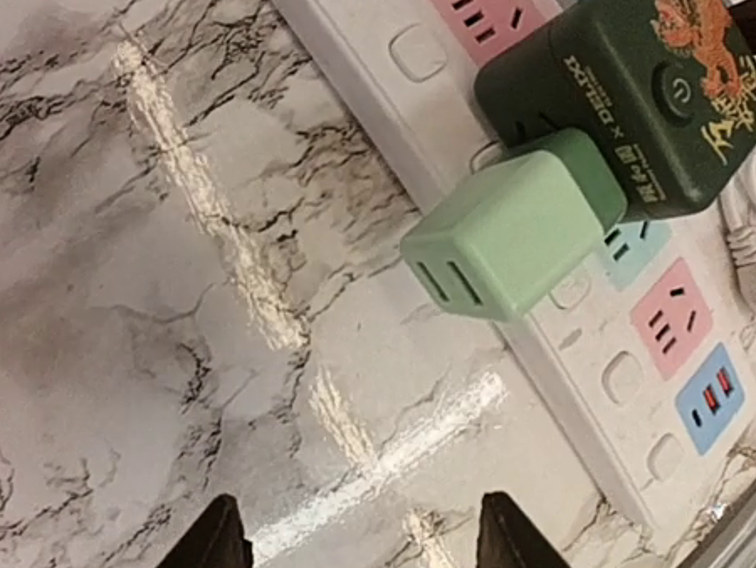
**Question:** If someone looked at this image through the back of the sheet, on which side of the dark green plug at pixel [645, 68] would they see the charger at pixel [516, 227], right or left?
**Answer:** right

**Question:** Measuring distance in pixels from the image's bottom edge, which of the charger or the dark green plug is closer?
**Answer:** the charger

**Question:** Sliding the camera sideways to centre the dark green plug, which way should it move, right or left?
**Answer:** right

